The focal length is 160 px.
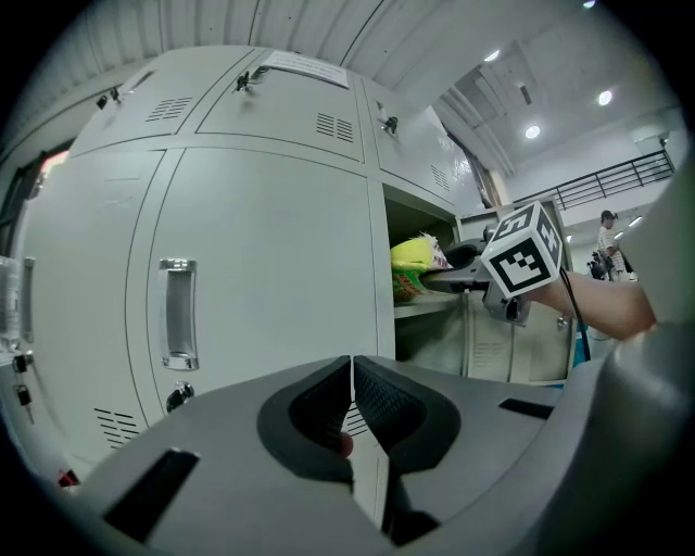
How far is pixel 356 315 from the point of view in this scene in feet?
0.639

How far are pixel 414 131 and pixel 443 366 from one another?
675 mm

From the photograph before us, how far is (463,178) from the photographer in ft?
1.848

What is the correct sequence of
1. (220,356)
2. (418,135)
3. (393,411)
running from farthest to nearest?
1. (418,135)
2. (220,356)
3. (393,411)

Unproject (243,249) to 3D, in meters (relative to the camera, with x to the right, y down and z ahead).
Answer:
(-0.105, -0.028, 0.146)

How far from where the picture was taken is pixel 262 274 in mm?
153

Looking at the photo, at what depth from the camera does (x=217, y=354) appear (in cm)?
12.3

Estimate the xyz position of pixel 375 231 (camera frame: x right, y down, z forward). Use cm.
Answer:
(3.6, -6.4, 22.3)

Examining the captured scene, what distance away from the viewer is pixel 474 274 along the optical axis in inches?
7.10

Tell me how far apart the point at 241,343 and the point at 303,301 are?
0.075 m

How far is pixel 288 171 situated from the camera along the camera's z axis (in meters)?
0.176

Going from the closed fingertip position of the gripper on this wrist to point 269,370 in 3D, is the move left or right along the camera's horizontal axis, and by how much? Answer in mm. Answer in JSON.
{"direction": "left", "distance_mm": 88}

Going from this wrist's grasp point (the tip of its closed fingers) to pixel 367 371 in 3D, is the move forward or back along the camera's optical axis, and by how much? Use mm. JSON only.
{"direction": "back", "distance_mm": 22}

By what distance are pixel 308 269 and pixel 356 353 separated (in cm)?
11.5

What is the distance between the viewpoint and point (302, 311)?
6.55 inches

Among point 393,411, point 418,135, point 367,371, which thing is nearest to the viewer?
point 393,411

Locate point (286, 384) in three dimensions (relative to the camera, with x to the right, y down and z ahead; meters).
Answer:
(-0.030, 0.051, 0.067)

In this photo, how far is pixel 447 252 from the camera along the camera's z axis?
0.857 feet

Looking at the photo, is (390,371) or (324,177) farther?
(324,177)

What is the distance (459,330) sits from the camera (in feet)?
1.244

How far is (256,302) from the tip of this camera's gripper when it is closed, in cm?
10.9

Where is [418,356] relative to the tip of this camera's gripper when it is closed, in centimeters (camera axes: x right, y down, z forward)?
(23.1, 22.0, 39.7)

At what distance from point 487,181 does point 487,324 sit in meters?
5.699

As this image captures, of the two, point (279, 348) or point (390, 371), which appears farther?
point (279, 348)

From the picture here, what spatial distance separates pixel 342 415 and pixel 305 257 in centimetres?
14.8

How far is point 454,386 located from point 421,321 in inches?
19.51

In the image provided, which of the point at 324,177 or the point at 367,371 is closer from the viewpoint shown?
the point at 367,371
